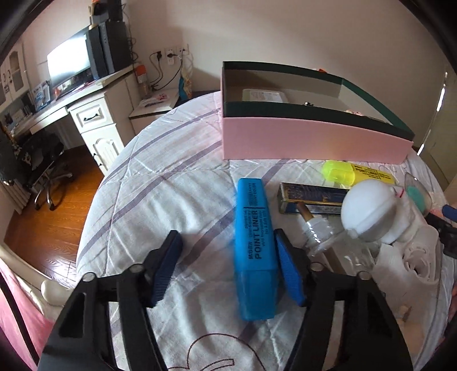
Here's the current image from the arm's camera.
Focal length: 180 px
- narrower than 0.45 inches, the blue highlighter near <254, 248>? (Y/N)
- N
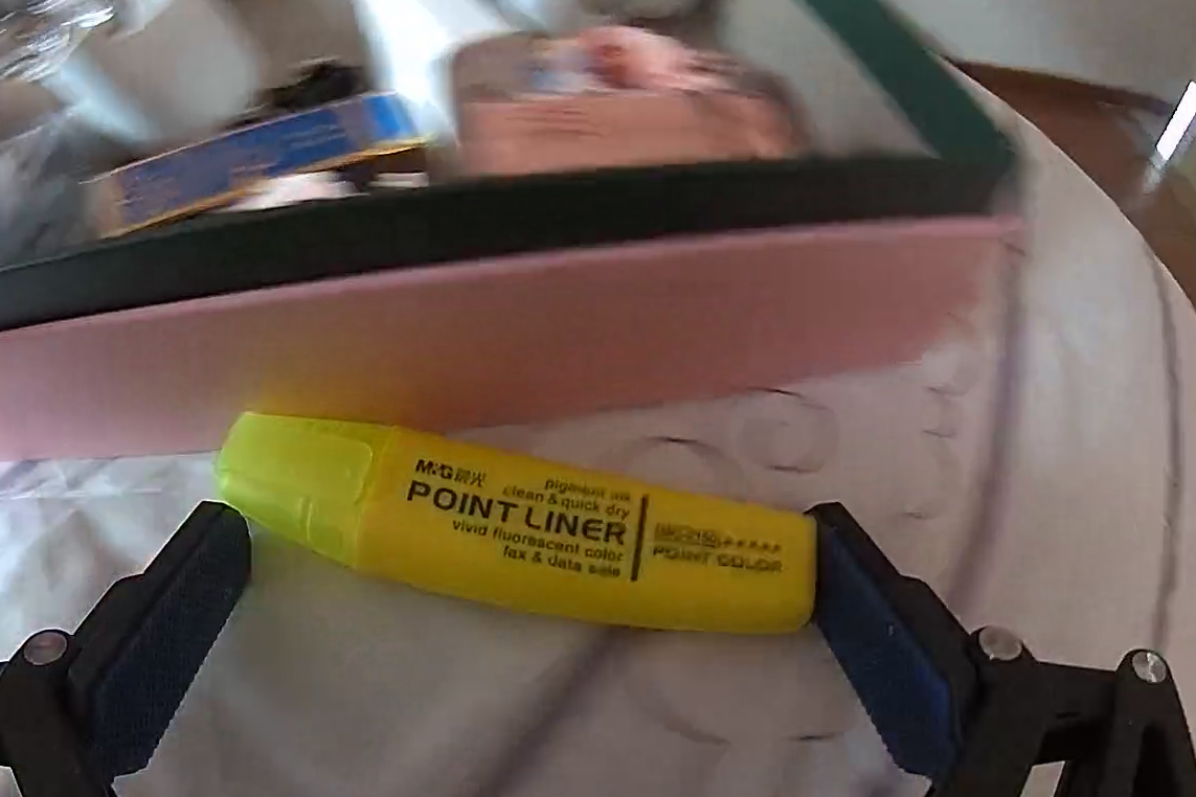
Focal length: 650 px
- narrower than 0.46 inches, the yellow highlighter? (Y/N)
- N
